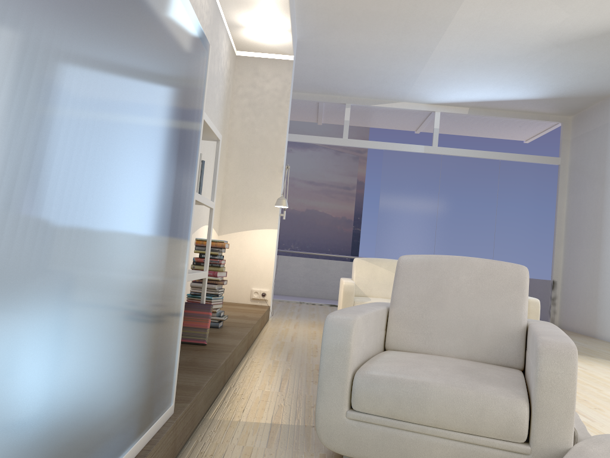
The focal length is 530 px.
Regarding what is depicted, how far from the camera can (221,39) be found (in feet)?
18.3

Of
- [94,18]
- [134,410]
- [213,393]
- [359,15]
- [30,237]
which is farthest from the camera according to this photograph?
[359,15]

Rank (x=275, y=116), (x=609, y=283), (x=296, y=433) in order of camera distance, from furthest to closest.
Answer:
(x=609, y=283) > (x=275, y=116) > (x=296, y=433)

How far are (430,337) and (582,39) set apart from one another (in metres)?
5.23

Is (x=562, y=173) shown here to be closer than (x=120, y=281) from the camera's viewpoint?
No

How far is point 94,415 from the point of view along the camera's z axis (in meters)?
1.20

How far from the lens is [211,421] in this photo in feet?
7.92

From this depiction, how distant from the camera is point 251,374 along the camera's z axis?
3421 mm

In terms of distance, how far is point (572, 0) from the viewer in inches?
208

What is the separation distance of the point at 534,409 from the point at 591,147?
7.66m

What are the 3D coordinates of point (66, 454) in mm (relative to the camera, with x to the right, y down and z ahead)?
(-482, 454, 1066)

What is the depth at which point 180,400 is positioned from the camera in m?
2.14

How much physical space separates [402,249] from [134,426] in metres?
7.76

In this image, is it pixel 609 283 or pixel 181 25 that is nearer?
pixel 181 25

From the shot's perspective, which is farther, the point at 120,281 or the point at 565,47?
the point at 565,47

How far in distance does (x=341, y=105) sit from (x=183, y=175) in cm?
787

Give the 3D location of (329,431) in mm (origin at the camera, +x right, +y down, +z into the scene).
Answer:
(94, 785, 2052)

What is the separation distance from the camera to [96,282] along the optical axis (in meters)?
1.14

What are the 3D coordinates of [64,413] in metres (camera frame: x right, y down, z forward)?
(-0.47, 0.36, 1.04)

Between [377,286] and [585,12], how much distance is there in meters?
3.68

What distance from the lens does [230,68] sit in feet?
20.3

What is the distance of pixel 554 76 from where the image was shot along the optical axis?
7.31m

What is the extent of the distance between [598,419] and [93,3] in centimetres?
334
